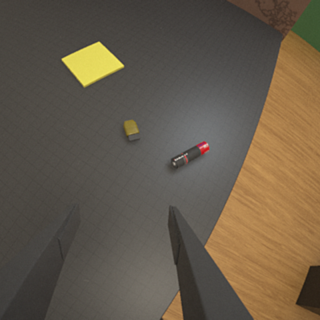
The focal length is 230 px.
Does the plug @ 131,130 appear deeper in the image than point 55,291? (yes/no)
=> Yes.
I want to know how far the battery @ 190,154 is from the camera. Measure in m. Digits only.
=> 0.353
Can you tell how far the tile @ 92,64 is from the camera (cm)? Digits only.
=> 39.8
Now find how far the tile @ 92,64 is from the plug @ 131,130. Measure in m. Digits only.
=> 0.164
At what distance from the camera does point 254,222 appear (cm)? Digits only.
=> 115.7
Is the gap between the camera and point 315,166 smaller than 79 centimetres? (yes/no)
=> No.
